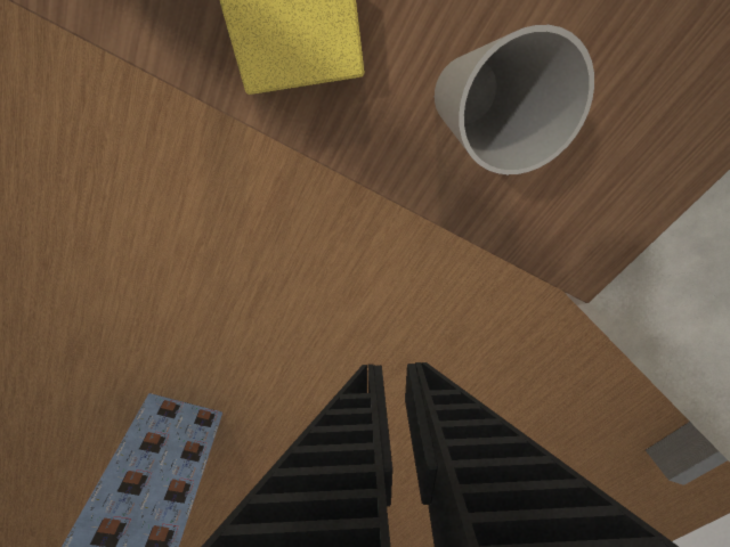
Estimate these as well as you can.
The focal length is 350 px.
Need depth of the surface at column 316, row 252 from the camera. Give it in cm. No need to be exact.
137 centimetres
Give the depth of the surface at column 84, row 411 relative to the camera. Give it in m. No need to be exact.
1.76 metres
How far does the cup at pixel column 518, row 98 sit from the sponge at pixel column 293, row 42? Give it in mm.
173 millimetres
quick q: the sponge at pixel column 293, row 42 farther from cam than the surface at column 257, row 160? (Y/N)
N
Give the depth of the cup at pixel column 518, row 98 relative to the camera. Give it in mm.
268 millimetres
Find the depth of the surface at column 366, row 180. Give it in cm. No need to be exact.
33 centimetres
